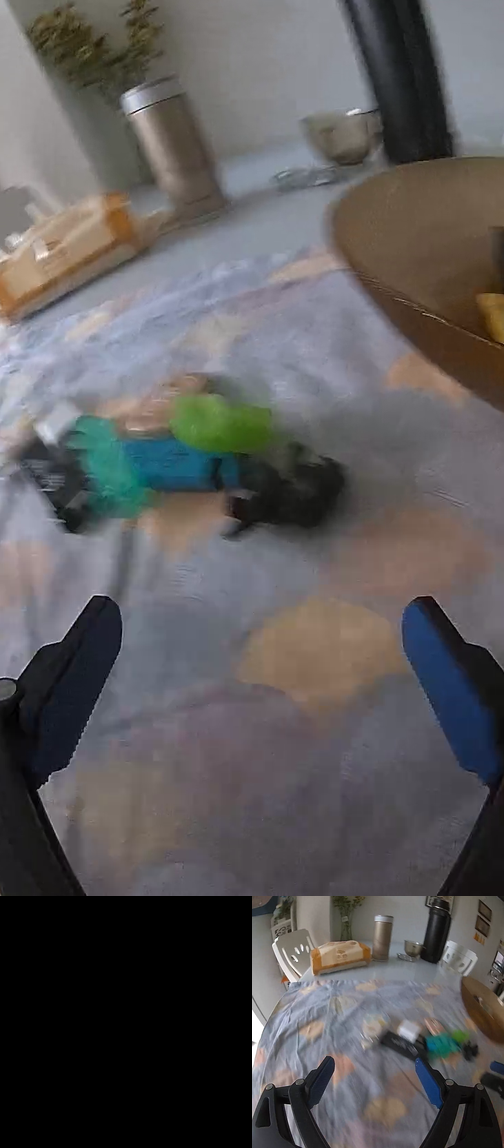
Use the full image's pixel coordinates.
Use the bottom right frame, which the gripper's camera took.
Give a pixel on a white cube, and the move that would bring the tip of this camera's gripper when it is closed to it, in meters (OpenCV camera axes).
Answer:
(408,1030), offset (0.052, -0.026, 0.050)

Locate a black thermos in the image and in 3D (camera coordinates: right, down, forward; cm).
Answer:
[436, 932], at (29.2, -44.2, 41.2)

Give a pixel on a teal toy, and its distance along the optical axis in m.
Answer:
(441,1046), 0.169 m

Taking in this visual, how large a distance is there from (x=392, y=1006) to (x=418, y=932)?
3.102 feet

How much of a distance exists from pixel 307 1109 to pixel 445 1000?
0.359 m

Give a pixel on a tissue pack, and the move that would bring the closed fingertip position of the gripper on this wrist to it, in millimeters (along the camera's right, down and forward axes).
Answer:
(340,956), offset (-108, -242, 187)

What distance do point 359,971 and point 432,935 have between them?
0.441 meters

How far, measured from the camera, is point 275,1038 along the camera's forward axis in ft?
0.526

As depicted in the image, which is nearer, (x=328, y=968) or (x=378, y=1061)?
(x=378, y=1061)

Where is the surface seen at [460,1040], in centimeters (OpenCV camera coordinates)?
(15.0, 3.2, 17.8)

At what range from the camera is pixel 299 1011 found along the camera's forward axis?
0.212m

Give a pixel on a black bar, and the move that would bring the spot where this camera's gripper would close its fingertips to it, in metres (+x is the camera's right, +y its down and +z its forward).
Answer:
(400, 1045), offset (0.039, -0.003, 0.047)

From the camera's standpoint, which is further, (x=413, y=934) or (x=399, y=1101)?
(x=413, y=934)

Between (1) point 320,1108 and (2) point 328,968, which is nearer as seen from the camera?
(1) point 320,1108

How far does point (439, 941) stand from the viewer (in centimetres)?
43.8

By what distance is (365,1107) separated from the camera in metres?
0.119

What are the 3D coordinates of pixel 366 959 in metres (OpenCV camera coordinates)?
(-0.039, -0.210, 0.362)

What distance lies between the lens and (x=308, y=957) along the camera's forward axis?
1.749ft

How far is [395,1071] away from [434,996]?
0.245m

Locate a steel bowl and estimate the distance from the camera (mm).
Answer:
(413, 947), 503 mm

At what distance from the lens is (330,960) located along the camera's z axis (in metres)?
0.308

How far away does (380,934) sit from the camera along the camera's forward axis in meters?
0.356

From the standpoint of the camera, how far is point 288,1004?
223 millimetres
